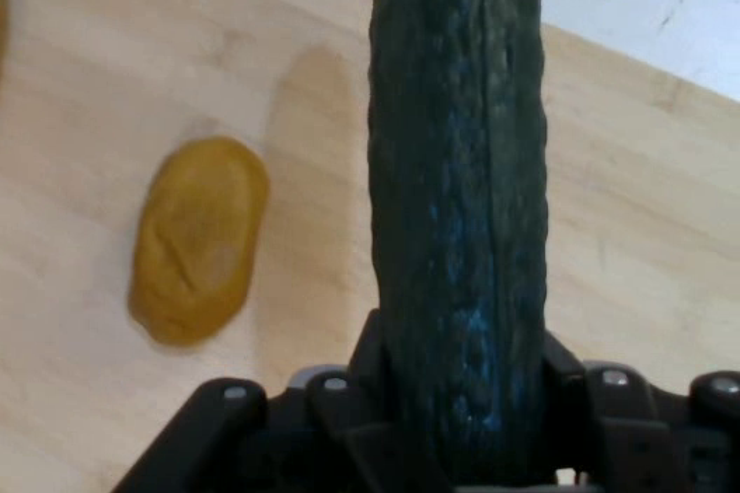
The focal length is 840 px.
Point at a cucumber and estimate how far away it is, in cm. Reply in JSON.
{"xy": [457, 123], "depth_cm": 14.4}
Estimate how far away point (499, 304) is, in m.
0.142
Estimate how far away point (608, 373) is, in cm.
13.7
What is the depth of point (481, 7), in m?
0.144
